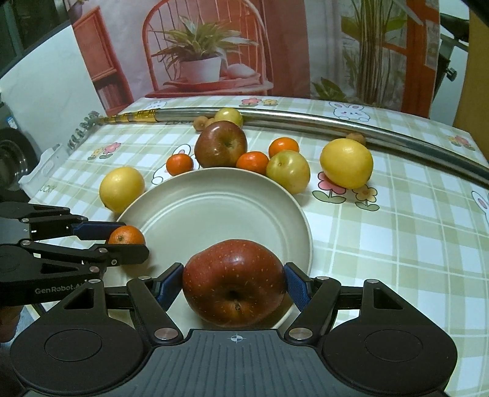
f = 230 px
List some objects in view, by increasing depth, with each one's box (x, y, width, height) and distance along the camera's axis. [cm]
yellow lemon: [320, 138, 53, 51], 21.3 cm
yellow-green round fruit: [266, 150, 45, 45], 22.4 cm
yellow lemon: [99, 167, 46, 47], 24.5 cm
white plate: [104, 168, 209, 167], 25.0 cm
brown kiwi: [346, 133, 20, 13], 26.8 cm
yellow-green round fruit: [214, 107, 29, 21], 32.2 cm
brown kiwi: [193, 116, 15, 16], 36.8 cm

